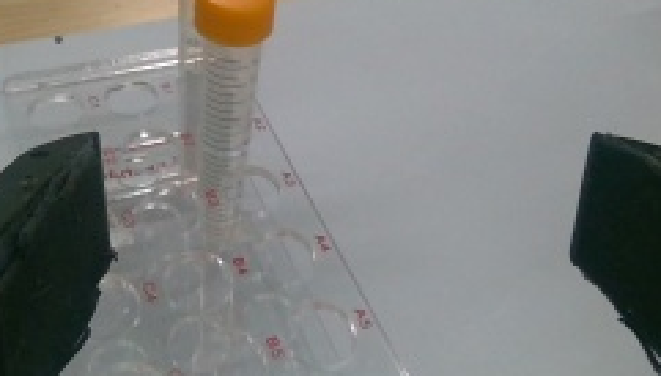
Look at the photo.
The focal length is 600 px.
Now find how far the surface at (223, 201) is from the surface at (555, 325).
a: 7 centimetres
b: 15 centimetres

b

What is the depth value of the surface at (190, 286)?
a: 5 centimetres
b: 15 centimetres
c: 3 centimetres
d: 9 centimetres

b

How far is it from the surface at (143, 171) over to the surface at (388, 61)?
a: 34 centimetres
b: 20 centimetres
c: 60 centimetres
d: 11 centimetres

b

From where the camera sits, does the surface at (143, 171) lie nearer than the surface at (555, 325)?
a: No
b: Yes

b

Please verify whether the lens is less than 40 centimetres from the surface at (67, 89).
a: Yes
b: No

a

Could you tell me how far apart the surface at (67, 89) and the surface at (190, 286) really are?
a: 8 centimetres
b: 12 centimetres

a

